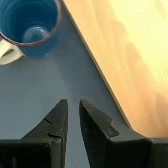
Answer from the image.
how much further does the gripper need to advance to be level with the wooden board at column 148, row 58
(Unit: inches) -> Around 6.0 in forward.
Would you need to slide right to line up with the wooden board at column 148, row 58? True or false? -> true
